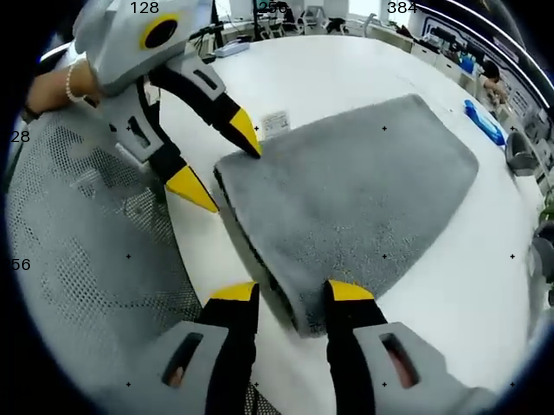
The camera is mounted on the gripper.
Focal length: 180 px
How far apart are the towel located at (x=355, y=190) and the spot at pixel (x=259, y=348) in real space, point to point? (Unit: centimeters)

About 15.8 cm

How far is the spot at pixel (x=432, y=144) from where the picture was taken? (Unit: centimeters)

About 19.2 cm

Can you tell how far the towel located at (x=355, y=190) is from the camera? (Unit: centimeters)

About 15.9 cm

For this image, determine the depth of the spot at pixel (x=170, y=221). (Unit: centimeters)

About 16.4 cm

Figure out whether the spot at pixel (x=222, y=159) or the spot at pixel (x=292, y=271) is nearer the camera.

The spot at pixel (x=292, y=271)

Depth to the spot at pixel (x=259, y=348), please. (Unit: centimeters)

About 10.6 cm

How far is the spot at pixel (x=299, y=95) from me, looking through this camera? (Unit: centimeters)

About 25.6 cm

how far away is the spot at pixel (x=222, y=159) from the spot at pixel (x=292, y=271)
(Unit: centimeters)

About 12.5 cm

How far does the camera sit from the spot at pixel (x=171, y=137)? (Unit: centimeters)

About 22.6 cm

